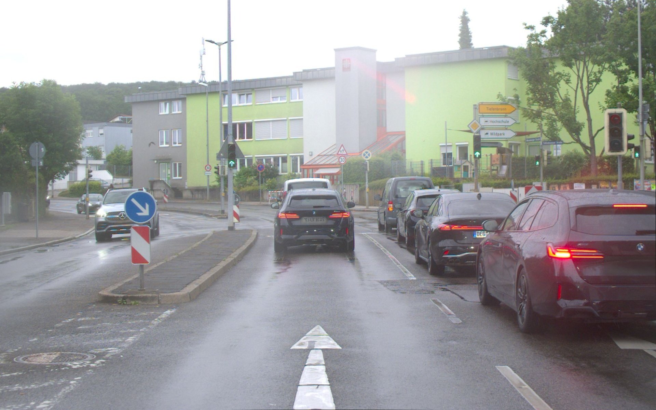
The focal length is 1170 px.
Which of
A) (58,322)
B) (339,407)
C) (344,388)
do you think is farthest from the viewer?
(58,322)

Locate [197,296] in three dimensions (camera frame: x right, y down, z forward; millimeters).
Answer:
(-1692, 1245, 15412)

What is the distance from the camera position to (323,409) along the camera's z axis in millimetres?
7956

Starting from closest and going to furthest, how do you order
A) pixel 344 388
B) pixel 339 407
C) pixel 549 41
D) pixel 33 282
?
pixel 339 407, pixel 344 388, pixel 33 282, pixel 549 41

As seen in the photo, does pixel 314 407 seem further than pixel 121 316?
No

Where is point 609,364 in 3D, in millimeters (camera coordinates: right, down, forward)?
(2684, 1539, 11084)

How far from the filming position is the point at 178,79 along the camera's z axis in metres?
15.6

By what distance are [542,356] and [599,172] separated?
67889 millimetres

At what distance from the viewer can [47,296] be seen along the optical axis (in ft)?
50.1

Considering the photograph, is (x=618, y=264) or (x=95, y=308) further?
(x=95, y=308)

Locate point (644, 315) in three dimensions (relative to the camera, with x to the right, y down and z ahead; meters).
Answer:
(3.02, 1.08, 11.09)

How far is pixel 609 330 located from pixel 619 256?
722 mm

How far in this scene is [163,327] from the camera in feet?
40.6

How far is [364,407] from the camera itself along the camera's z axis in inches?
317

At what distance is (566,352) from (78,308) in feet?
22.6

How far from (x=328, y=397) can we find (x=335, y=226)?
18.5m

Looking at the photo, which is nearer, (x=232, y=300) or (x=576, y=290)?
(x=576, y=290)

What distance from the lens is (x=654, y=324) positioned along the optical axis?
11274 mm

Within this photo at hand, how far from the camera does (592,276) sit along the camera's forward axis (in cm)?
1119

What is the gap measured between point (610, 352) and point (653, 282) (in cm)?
79

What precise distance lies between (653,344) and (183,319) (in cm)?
522

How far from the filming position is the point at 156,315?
13.5 meters

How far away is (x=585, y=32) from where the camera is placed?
67.6 metres
